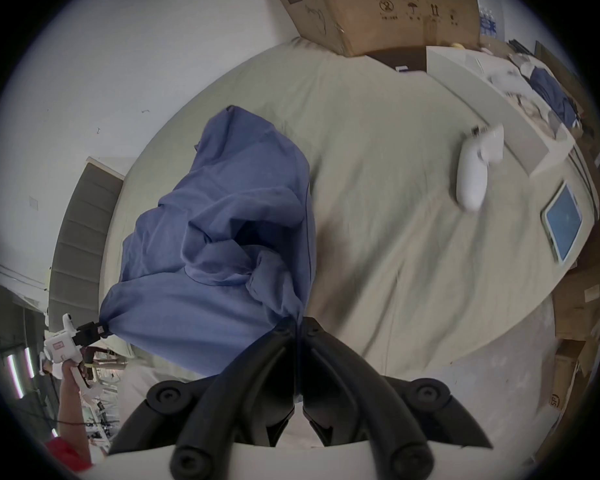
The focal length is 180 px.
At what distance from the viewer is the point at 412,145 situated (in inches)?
7.20

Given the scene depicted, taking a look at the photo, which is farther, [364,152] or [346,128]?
[346,128]

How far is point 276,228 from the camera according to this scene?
189 mm

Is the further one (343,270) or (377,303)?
(343,270)

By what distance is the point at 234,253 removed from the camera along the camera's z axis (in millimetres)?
179

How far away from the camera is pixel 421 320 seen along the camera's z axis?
0.445 feet

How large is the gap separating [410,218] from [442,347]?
13.2 centimetres

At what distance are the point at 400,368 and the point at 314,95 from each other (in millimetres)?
421

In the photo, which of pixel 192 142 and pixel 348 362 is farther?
pixel 192 142

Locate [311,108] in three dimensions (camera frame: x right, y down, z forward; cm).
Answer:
(2.1, -22.6, 26.5)

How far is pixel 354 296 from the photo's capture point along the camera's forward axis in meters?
0.165

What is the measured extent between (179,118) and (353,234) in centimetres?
94.2

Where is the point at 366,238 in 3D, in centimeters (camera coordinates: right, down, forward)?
(6.7, -0.2, 17.6)

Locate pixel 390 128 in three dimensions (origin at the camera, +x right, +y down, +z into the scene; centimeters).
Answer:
(12.3, -15.0, 20.0)

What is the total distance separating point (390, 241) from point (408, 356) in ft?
0.371

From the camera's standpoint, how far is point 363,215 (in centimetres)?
18.4

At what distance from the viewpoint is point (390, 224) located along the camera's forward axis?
0.560ft

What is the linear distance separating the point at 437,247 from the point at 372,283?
0.244ft

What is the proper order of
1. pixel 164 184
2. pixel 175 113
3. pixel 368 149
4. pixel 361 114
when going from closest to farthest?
pixel 368 149
pixel 361 114
pixel 164 184
pixel 175 113

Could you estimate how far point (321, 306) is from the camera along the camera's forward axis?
0.573 feet

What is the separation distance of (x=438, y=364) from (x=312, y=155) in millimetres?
282

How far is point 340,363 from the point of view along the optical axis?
0.059 meters

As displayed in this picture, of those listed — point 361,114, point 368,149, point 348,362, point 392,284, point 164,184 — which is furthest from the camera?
point 164,184
